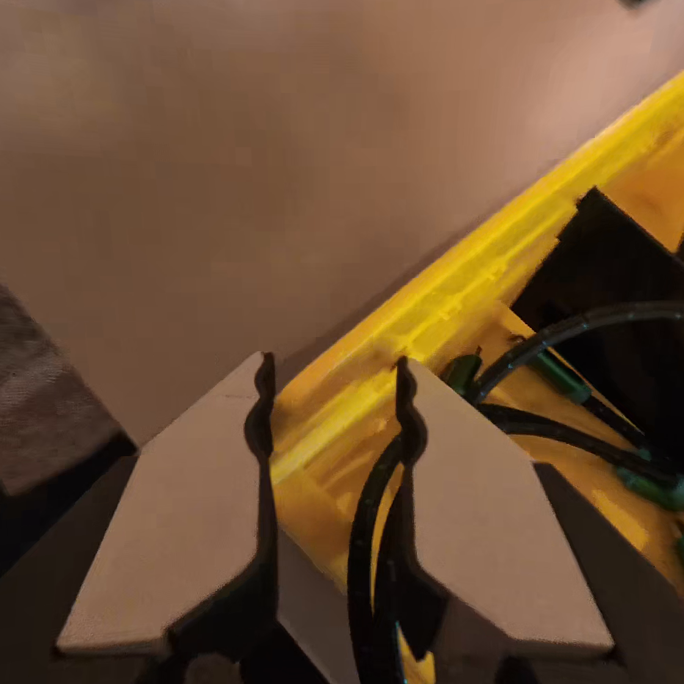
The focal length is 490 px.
pixel (563, 152) or pixel (481, 618) farther away: pixel (563, 152)
measured distance pixel (447, 214) to pixel (481, 618): 24.3cm
pixel (480, 382) depth: 16.4cm
